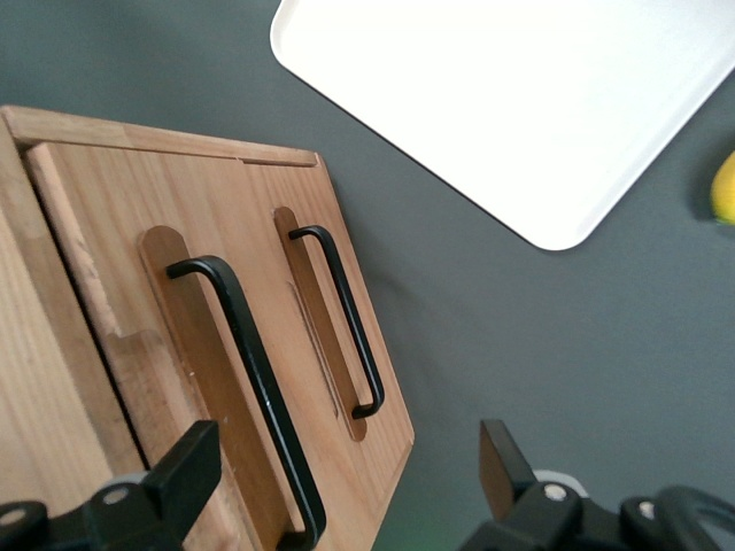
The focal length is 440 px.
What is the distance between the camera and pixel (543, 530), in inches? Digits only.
3.3
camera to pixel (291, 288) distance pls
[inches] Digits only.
13.6
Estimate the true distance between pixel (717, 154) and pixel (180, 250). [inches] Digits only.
16.7
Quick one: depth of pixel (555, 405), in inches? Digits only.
18.0
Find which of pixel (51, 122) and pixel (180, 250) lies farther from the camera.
pixel (180, 250)
